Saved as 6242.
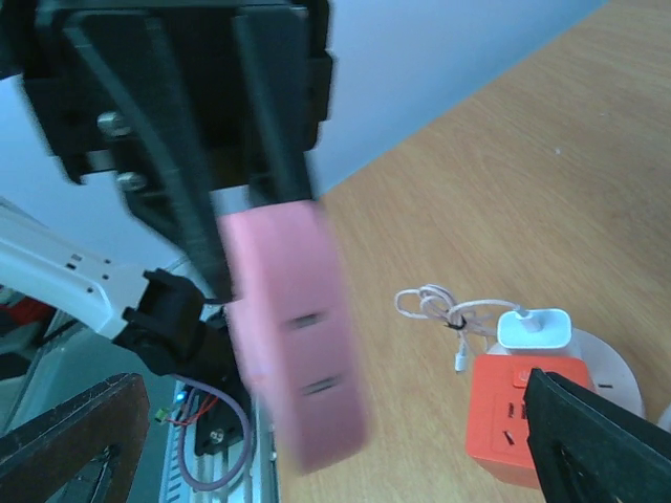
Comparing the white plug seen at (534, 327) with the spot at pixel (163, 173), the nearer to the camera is the spot at pixel (163, 173).
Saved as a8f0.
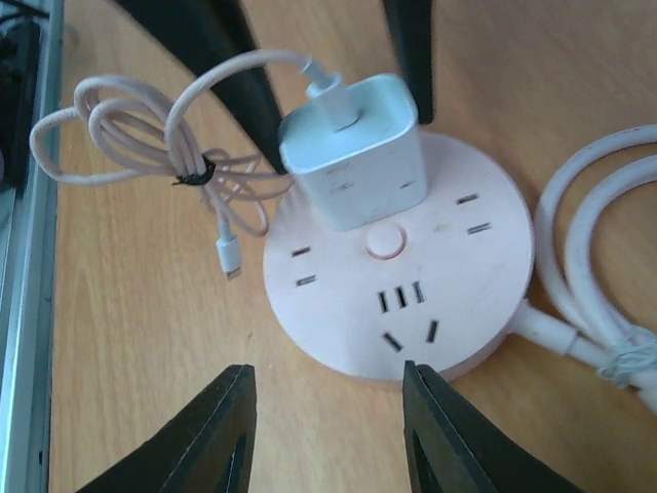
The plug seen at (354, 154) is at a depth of 0.119 m.
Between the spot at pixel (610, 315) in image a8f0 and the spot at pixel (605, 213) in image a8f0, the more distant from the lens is the spot at pixel (605, 213) in image a8f0.
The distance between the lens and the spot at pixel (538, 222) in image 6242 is 0.391 m.
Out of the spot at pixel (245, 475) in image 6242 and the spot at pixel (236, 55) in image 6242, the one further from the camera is the spot at pixel (245, 475) in image 6242.
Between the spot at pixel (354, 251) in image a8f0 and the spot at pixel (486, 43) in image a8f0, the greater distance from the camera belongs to the spot at pixel (486, 43) in image a8f0.
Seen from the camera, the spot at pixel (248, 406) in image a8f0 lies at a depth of 0.092 m.
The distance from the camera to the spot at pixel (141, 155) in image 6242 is 0.130 m.
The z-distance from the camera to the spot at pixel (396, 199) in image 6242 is 0.535 m.
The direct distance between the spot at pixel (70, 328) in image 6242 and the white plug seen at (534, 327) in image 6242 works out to 0.928 m.
